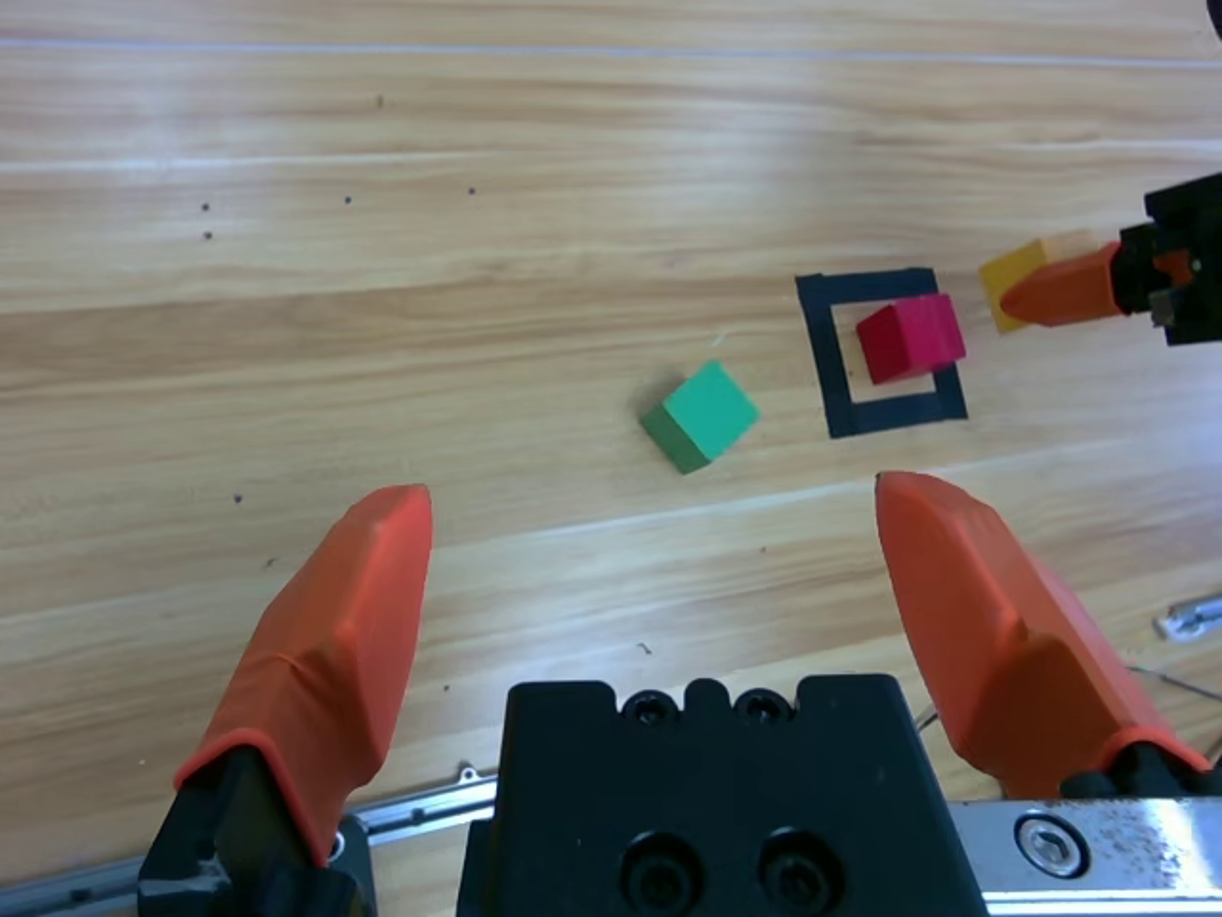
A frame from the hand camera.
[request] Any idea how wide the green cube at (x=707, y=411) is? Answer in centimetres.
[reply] 5.2 cm
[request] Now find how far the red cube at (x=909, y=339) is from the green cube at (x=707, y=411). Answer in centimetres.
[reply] 13.4 cm
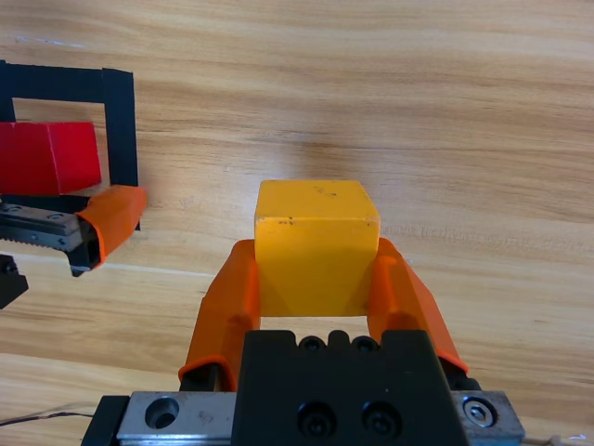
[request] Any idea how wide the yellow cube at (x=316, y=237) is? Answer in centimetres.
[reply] 4.1 cm
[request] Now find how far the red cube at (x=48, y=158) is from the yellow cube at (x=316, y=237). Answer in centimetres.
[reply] 17.0 cm
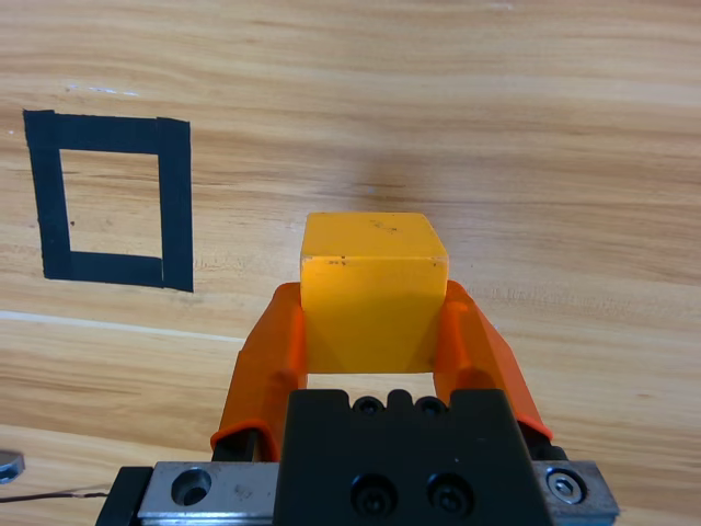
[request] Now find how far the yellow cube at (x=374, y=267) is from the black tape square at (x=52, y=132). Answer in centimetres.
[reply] 24.0 cm
